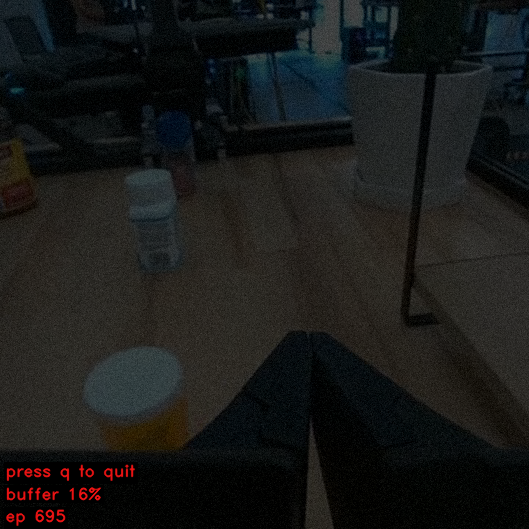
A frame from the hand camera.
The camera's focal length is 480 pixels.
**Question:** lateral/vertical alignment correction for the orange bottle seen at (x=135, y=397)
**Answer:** left: 6.8 centimeters, then down: 7.0 centimeters

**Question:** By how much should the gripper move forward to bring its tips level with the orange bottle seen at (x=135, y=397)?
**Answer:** 7.8 centimeters

